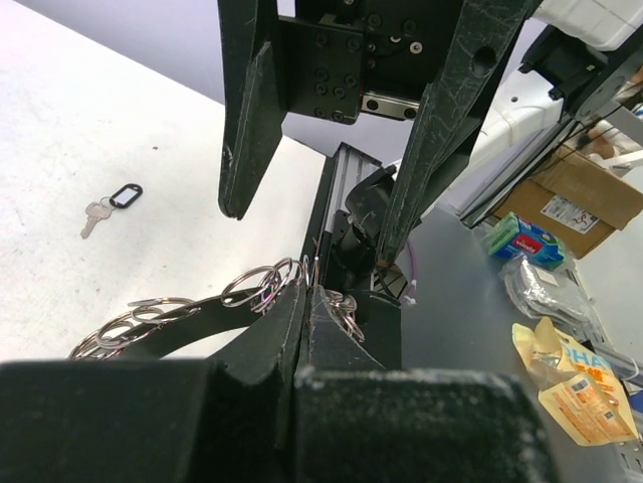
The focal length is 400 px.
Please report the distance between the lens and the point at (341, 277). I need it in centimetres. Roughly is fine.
Around 54 centimetres
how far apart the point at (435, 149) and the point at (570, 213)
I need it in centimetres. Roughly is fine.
Around 88 centimetres
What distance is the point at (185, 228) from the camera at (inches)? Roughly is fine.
Around 19 inches
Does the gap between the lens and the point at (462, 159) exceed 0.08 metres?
Yes
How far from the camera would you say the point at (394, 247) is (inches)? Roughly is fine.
Around 6 inches
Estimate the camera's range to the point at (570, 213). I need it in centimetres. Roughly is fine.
Around 86 centimetres
